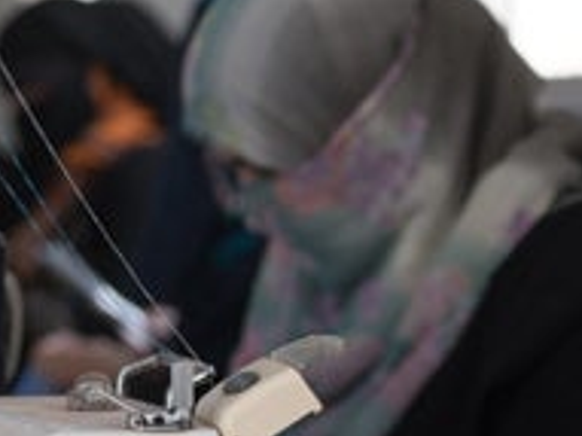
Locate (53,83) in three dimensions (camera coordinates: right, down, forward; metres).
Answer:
(-0.49, -0.28, 5.60)

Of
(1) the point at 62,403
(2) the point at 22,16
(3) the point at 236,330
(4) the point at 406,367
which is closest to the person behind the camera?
(1) the point at 62,403

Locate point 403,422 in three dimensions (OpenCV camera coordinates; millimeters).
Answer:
(119, 216, 2871)

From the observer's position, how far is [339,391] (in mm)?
3036

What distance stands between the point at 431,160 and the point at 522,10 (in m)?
1.64

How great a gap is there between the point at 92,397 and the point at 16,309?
138 cm

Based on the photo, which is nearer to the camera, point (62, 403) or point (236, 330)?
point (62, 403)

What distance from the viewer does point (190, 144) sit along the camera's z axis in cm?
454

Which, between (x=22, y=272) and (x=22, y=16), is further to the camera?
(x=22, y=16)

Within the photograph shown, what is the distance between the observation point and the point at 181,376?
1.69 metres

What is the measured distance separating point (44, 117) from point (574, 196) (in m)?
2.76

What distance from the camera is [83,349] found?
395cm

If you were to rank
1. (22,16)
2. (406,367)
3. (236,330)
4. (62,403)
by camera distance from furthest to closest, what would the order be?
(22,16) > (236,330) > (406,367) > (62,403)

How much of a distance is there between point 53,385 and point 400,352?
100 centimetres

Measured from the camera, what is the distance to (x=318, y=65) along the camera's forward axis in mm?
3112

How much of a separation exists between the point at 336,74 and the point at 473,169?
0.19 m

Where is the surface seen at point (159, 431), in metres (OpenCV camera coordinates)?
(-0.08, 0.13, 1.66)

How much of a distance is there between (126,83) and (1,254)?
319cm

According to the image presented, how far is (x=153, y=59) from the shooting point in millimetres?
5682

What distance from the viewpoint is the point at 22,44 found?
564cm

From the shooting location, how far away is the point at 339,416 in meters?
3.03

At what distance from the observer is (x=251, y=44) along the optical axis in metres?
3.19
